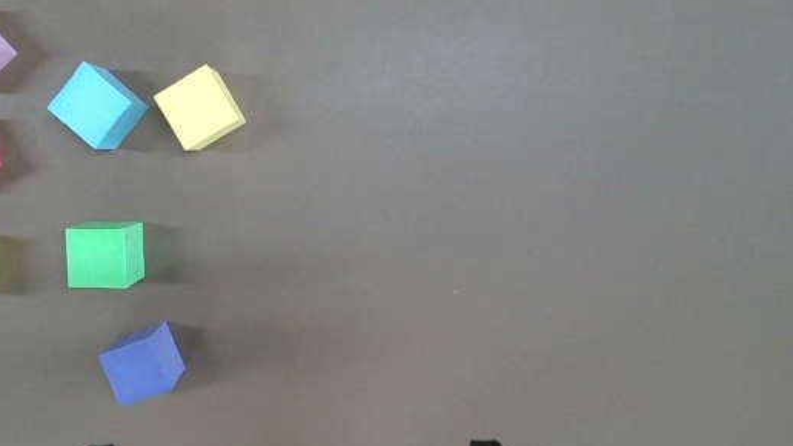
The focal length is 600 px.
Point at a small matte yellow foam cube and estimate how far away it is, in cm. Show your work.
Position in the image: (199, 106)
Endpoints: (181, 78), (217, 138)
Size in the image = √((217 − 181)² + (138 − 78)²) = 70 px
Real size ≈ 6.6 cm
Distance from the camera = focal length × real size ÷ size in the image = 600 × 6.6 ÷ 70 = 56.6 cm
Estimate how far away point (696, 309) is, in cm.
66.4
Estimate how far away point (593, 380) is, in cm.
67.8
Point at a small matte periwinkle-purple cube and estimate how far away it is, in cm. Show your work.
Position in the image: (140, 363)
Endpoints: (108, 378), (177, 351)
Size in the image = √((177 − 108)² + (378 − 351)²) = 74 px
Real size ≈ 7.4 cm
Distance from the camera = focal length × real size ÷ size in the image = 600 × 7.4 ÷ 74 = 60.0 cm
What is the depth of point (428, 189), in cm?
64.6
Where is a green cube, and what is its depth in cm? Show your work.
Position in the image: (106, 257)
Endpoints: (66, 255), (143, 255)
Size in the image = 143 − 66 = 77 px
Real size ≈ 7.6 cm
Distance from the camera = focal length × real size ÷ size in the image = 600 × 7.6 ÷ 77 = 59.2 cm
